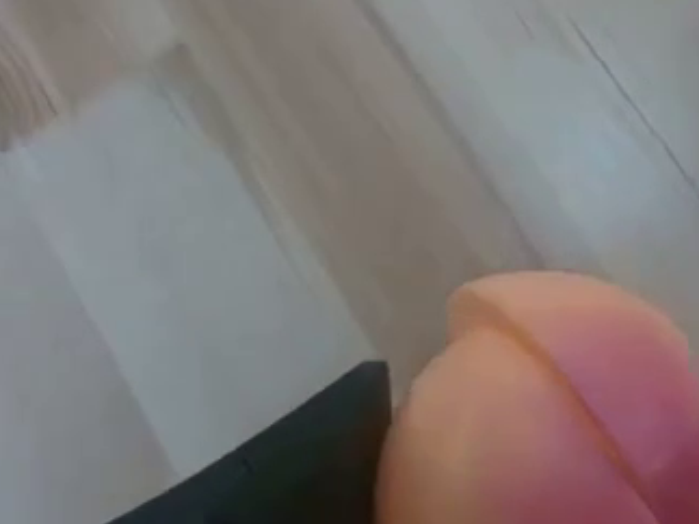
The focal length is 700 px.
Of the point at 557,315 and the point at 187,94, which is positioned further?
the point at 187,94

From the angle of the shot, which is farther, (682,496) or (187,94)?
(187,94)

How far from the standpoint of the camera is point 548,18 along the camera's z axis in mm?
132

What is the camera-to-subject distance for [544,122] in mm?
130

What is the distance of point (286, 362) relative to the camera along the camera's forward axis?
0.138 m

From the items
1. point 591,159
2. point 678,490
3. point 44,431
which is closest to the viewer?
point 678,490

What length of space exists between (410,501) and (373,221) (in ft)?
0.214

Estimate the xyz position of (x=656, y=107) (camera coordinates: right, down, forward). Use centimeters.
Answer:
(5.8, -2.9, 12.5)

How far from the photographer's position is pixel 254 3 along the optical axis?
0.148m

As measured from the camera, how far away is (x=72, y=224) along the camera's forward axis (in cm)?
15.2

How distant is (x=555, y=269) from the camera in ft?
0.415

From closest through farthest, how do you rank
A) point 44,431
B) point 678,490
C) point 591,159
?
point 678,490
point 591,159
point 44,431

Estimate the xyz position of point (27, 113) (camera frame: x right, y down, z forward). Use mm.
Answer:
(-64, -30, 158)

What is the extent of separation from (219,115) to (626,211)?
0.082 metres

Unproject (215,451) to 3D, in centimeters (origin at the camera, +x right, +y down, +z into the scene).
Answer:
(-2.4, 3.6, 13.9)

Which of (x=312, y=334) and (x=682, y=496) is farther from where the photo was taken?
(x=312, y=334)

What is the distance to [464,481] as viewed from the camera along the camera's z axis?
7.7 cm

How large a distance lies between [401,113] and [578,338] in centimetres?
7.1

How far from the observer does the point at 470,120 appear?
0.439 ft

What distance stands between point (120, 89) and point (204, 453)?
75 millimetres

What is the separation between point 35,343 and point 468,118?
0.096 metres

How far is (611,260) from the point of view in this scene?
124mm

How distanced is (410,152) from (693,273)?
5.8cm
